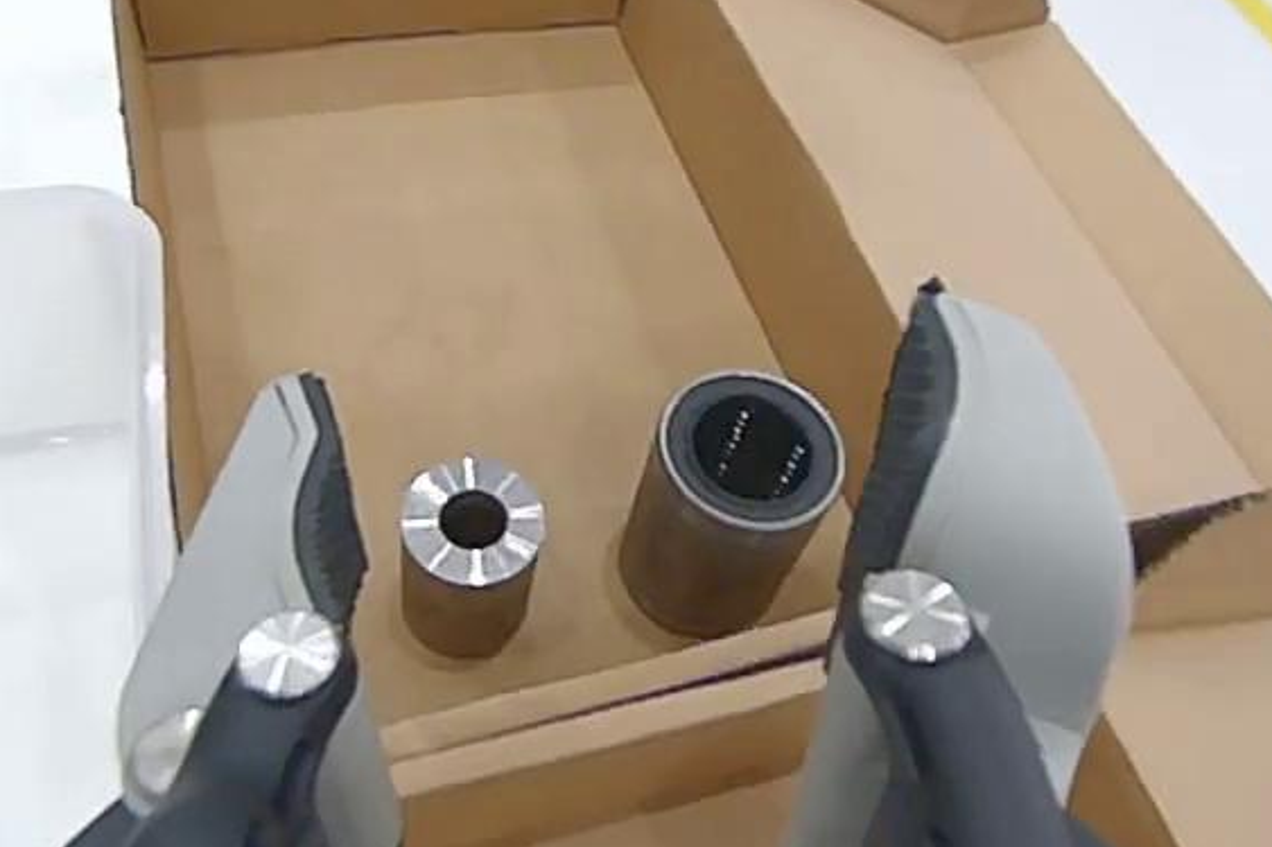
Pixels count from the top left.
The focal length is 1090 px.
How long is the silver-faced bushing located at (473,559) from one end to the other?
A. 0.086 meters
B. 0.060 meters
B
How wide does the silver-faced bushing located at (473,559) measure?
A. 0.036 meters
B. 0.017 meters
A
Distance of the silver-faced bushing located at (473,559) from the lens?
A. 0.189 meters
B. 0.284 meters
C. 0.084 meters
D. 0.126 meters
B
